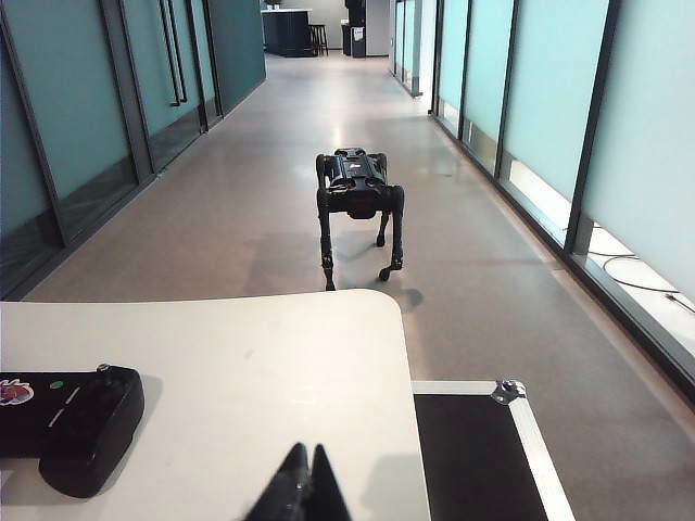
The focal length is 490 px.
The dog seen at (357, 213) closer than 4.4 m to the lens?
yes
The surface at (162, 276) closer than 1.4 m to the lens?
no
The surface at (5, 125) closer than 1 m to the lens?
no
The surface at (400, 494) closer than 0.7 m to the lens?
yes
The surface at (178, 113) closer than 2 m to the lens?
no
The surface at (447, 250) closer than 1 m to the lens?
no
